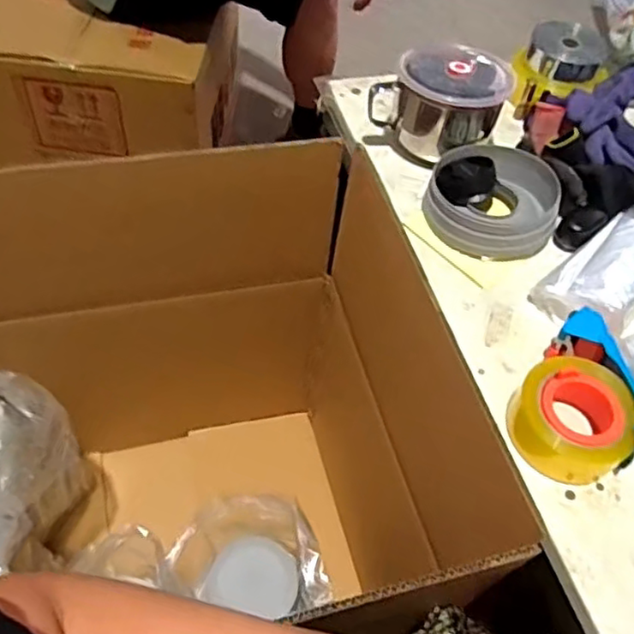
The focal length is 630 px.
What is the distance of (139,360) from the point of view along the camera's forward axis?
1.236 m

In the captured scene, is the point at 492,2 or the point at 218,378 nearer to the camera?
the point at 218,378

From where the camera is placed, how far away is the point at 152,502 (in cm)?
114.9

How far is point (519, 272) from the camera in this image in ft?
2.422

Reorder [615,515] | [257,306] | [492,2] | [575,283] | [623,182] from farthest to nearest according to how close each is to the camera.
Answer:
[492,2] > [257,306] > [623,182] > [575,283] > [615,515]

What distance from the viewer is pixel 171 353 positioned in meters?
1.241

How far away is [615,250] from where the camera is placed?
702 mm

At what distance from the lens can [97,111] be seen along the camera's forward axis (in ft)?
4.207

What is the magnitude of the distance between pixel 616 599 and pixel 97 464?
2.952 feet

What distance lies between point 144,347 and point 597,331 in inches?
34.09

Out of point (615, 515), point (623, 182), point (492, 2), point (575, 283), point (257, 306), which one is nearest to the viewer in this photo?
point (615, 515)

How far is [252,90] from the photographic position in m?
1.849

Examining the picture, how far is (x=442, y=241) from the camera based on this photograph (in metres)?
0.762

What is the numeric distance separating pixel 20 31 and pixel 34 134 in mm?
207

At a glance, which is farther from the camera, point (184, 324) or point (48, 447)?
point (184, 324)

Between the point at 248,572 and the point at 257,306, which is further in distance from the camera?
the point at 257,306

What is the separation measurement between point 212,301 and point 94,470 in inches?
14.60

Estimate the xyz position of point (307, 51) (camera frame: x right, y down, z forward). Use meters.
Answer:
(-0.022, -0.602, 1.440)

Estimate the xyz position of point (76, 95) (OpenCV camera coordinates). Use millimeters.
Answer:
(-473, -436, 1248)

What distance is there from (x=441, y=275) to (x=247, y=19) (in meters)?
1.700

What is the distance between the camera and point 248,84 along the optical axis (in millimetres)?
1938

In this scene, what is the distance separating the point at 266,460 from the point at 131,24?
90.5cm

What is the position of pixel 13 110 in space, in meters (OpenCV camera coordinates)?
(-0.596, -0.406, 1.245)
